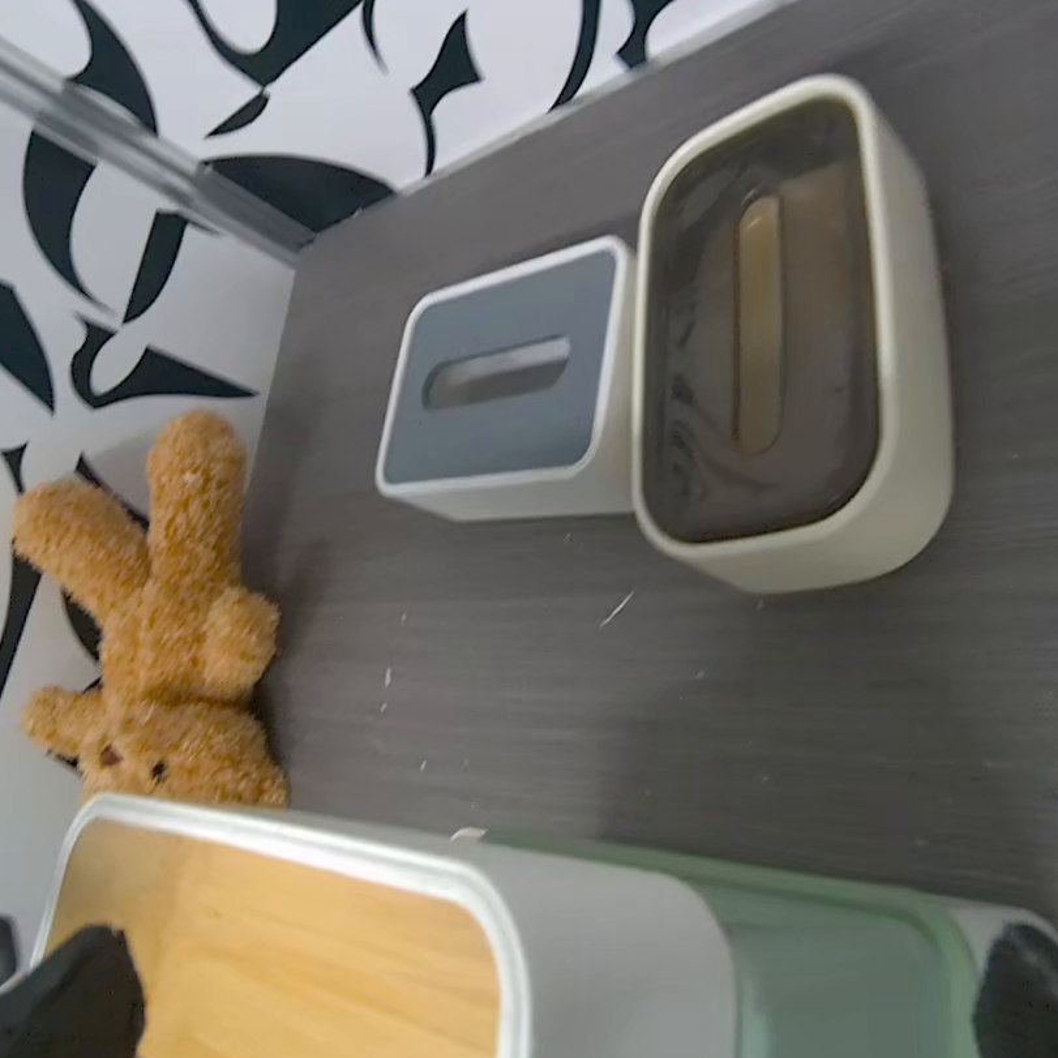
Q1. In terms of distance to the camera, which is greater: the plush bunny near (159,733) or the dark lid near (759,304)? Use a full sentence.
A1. Depth comparison of the plush bunny near (159,733) and the dark lid near (759,304): the farther is the plush bunny.

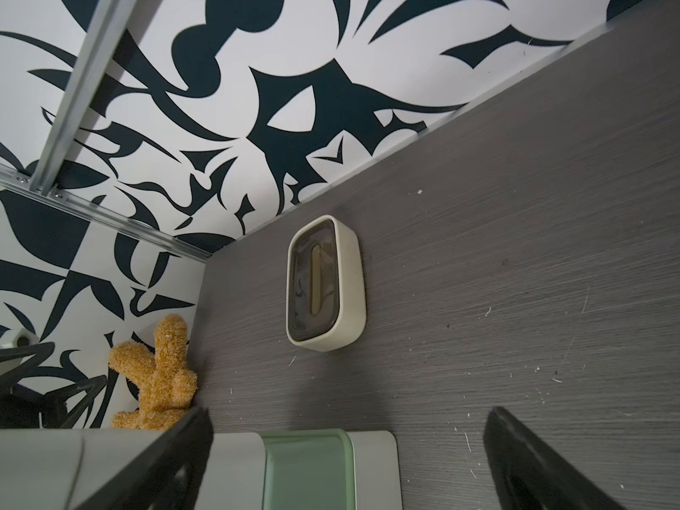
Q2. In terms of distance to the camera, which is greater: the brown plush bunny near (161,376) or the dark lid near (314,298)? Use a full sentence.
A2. Depth comparison of the brown plush bunny near (161,376) and the dark lid near (314,298): the farther is the brown plush bunny.

